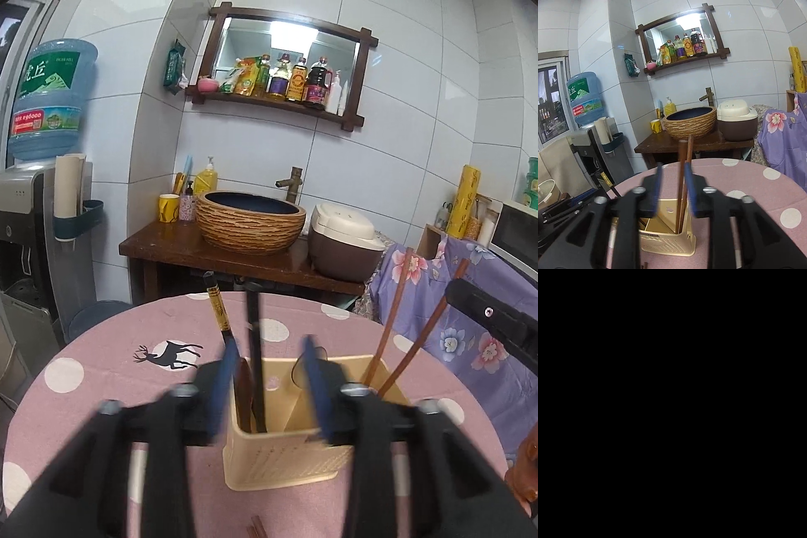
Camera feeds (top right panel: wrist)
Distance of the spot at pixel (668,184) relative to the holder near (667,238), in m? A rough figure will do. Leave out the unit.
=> 0.32
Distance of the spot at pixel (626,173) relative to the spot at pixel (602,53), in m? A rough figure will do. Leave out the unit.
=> 1.02
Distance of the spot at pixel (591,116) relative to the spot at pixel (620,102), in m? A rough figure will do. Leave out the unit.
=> 0.25
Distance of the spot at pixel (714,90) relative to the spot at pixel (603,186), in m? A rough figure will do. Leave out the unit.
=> 1.25
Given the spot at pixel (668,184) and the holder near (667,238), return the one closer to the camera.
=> holder near (667,238)
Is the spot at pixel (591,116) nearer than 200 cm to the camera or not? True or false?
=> True.
